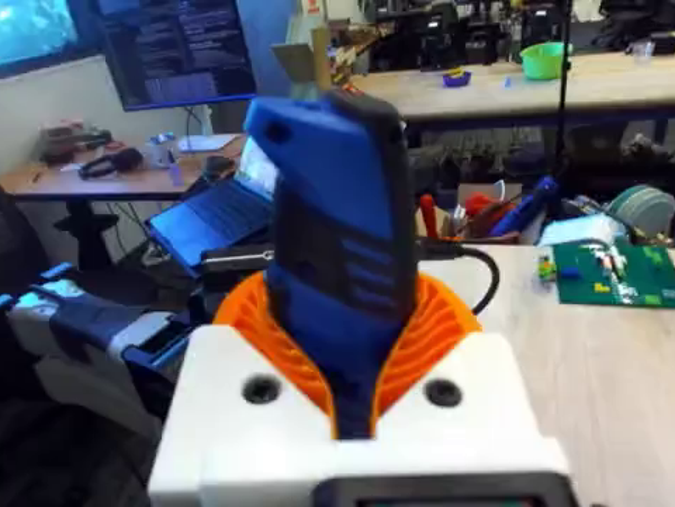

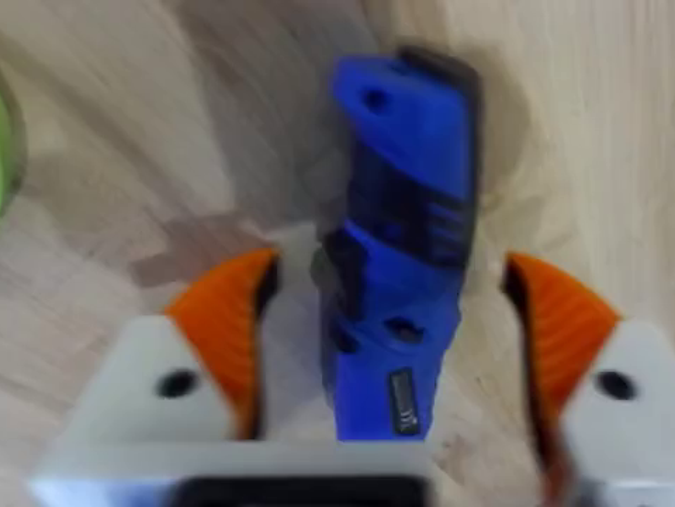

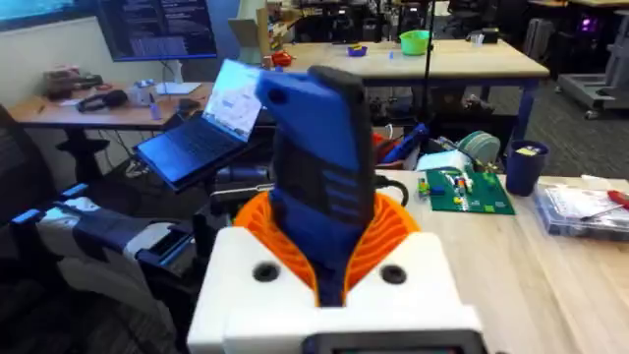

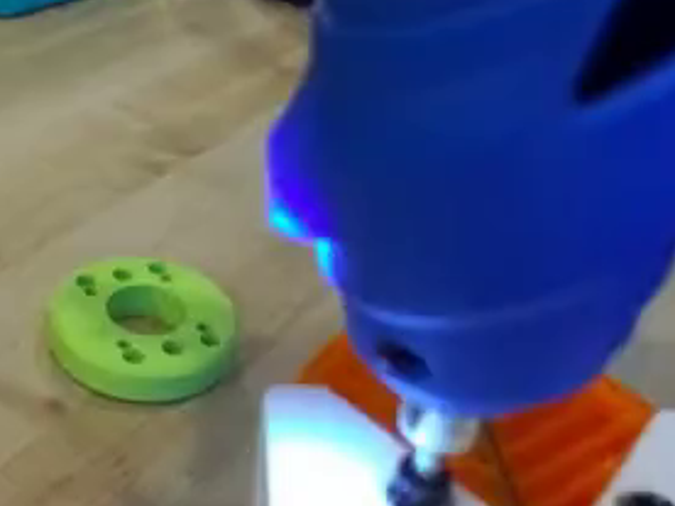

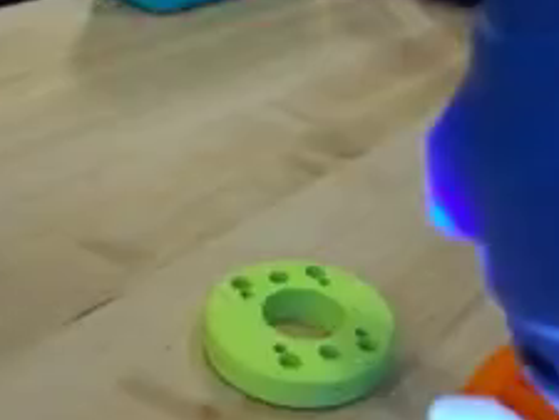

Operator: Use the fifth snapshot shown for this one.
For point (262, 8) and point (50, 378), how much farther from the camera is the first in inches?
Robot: Approx. 16.0 in
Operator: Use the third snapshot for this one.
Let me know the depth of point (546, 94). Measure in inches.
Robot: Approx. 154.3 in
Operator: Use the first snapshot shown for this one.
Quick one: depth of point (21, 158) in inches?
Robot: Approx. 87.0 in
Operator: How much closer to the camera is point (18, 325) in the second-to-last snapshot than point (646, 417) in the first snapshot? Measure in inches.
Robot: 4.4 in
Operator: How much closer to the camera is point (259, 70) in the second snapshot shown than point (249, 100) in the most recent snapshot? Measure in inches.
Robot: 19.4 in
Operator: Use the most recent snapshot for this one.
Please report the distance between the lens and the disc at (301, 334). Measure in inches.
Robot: Approx. 16.7 in
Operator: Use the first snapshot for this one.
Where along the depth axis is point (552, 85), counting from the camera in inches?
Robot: Approx. 85.8 in
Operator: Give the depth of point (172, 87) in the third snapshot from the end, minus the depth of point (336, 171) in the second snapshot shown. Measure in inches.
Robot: 68.3 in
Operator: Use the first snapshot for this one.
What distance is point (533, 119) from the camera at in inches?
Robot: Approx. 77.8 in
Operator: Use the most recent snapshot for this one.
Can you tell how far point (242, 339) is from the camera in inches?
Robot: Approx. 15.7 in
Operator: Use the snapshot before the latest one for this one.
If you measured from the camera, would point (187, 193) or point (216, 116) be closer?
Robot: Point (187, 193)
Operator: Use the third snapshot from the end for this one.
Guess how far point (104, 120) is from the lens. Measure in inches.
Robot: Approx. 62.7 in
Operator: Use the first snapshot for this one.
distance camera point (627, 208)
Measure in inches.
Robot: Approx. 40.0 in
